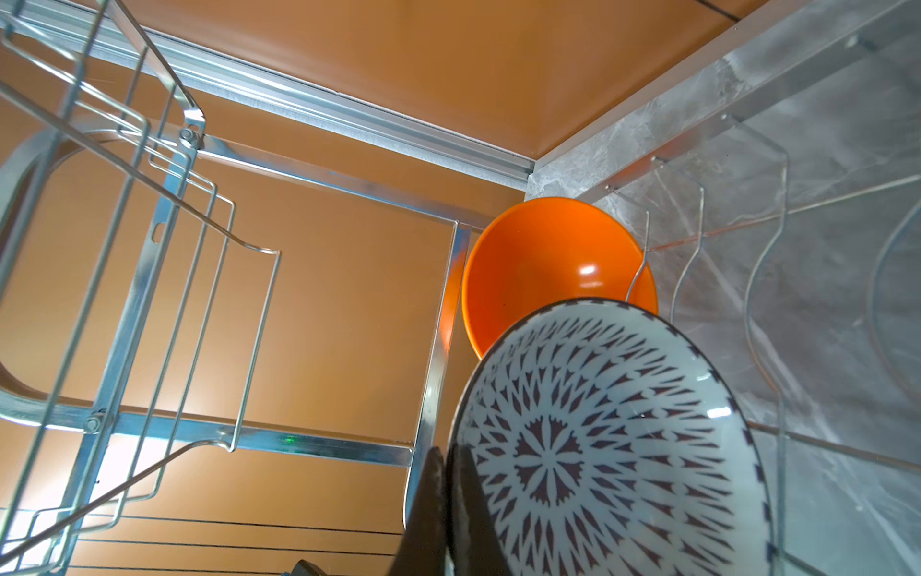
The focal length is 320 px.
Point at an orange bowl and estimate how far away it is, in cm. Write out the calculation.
Position in the image: (554, 250)
Endpoints: (461, 296), (626, 229)
Size in pixels = sqrt((626 - 461)^2 + (296 - 229)^2) = 178 px
True size ≈ 10.5 cm
Depth = focal length * true size / size in pixels = 320 * 10.5 / 178 = 18.9 cm
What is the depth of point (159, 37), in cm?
44.3
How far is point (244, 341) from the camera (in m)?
0.505
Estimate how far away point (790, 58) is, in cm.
18.2
